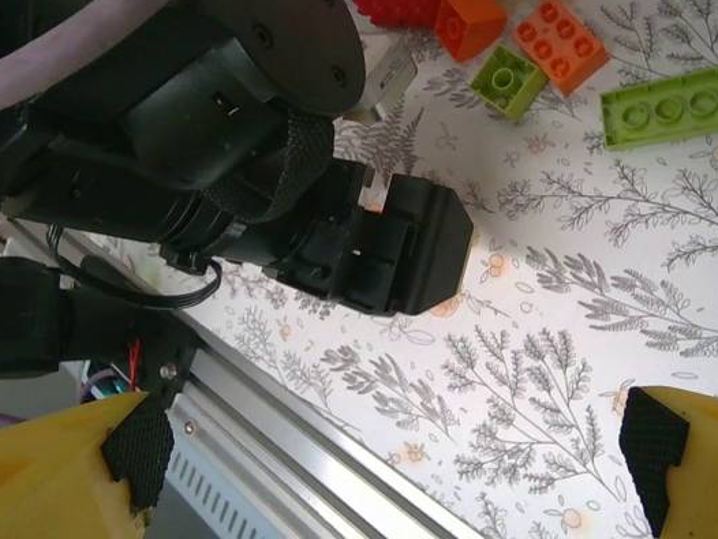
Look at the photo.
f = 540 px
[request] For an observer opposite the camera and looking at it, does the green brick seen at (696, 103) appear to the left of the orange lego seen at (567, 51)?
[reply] yes
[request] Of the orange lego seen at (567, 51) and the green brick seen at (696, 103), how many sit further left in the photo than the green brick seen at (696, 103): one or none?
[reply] one
